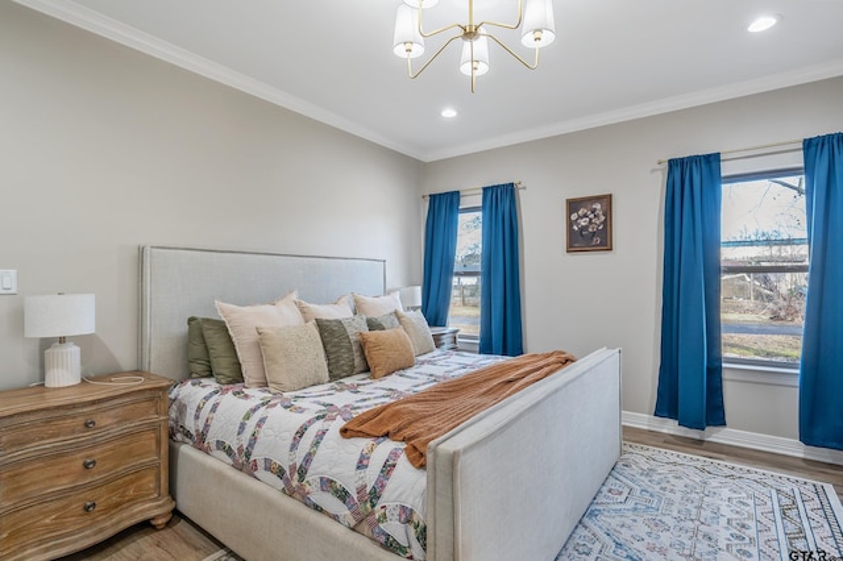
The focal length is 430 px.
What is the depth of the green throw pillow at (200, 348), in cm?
264.5
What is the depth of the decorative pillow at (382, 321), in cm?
318.9
